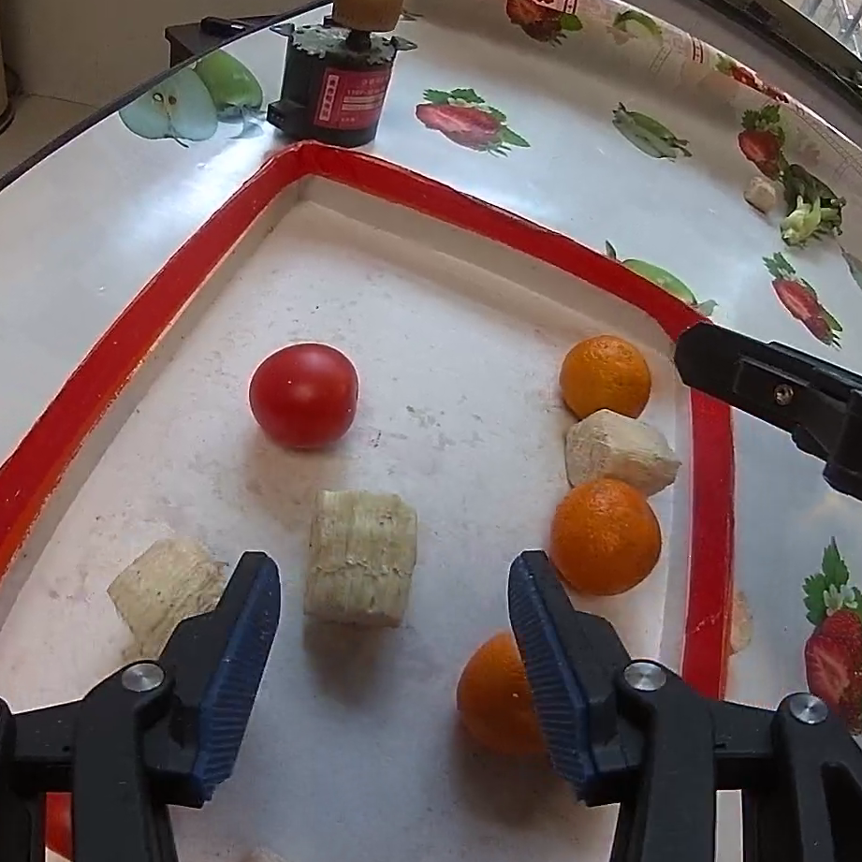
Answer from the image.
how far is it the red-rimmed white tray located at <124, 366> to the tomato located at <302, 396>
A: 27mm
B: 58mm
B
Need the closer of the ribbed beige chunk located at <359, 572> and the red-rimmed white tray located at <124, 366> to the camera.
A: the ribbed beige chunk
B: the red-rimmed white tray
A
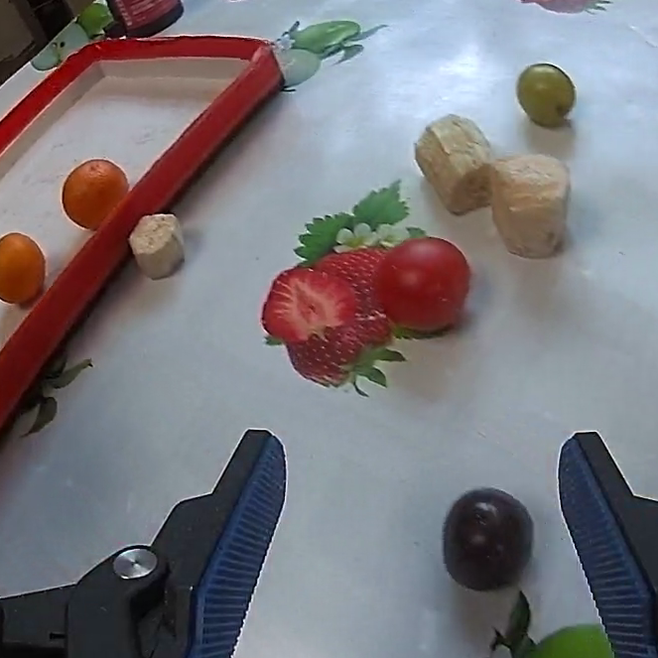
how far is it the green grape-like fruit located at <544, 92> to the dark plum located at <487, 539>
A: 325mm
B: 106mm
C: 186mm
C
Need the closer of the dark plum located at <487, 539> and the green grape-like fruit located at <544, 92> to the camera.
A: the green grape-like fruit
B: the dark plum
B
